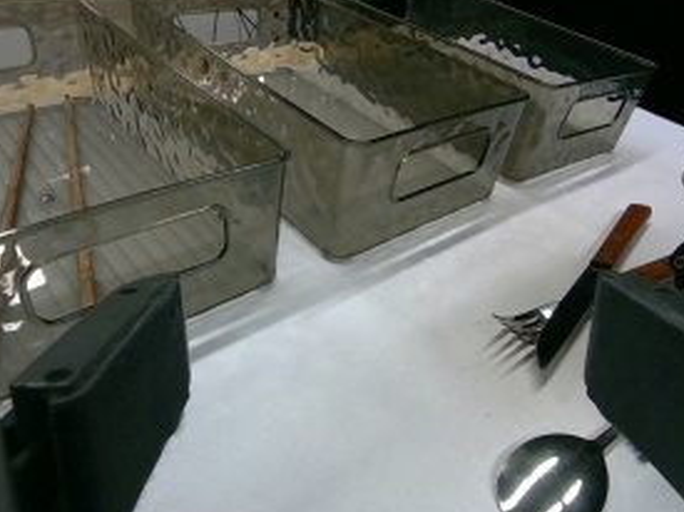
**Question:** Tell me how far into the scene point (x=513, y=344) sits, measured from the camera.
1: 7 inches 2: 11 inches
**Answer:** 2

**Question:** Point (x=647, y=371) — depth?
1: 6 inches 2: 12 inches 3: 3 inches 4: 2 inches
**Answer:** 3

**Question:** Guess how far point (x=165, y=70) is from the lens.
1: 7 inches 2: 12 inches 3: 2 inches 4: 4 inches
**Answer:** 2

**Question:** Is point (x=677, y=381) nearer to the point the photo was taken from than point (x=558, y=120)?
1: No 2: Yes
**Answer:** 2

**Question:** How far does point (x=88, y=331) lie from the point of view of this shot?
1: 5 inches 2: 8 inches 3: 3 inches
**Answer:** 3

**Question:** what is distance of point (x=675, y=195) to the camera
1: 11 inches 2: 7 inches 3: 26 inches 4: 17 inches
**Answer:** 4

